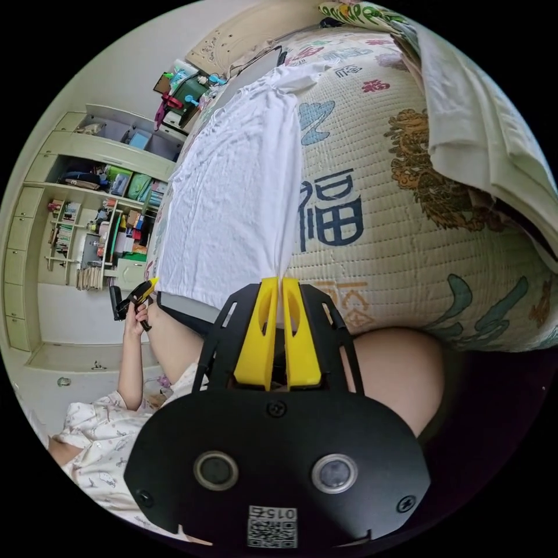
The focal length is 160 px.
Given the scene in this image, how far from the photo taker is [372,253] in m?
0.142

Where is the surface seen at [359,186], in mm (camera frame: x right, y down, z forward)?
(86, -105, 149)

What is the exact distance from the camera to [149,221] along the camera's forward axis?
199.5 cm

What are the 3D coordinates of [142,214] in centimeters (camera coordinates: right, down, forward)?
(-210.7, -103.2, 184.5)

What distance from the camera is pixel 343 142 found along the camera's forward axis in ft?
0.524

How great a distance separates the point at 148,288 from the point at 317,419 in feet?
2.169

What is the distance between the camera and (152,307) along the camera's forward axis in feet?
1.735

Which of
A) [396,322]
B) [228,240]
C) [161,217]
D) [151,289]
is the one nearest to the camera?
[396,322]

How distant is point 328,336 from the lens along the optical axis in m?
0.074

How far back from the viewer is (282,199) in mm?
206

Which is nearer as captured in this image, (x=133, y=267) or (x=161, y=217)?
(x=161, y=217)

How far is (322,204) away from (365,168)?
0.223 ft

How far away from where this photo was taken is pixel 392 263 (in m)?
0.132

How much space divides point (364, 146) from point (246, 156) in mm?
213

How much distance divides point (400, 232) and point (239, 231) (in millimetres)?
211

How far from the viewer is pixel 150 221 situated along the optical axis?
6.570ft

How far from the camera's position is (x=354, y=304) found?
16.2cm

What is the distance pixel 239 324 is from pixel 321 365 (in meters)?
0.044

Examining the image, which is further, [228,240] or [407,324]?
[228,240]

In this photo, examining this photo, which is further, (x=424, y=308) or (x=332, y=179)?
(x=332, y=179)

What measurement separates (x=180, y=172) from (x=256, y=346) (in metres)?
0.766

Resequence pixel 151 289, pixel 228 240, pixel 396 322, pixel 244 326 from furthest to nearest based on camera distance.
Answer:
1. pixel 151 289
2. pixel 228 240
3. pixel 396 322
4. pixel 244 326

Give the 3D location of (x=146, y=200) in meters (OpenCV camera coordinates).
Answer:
(-1.826, -1.119, 1.619)
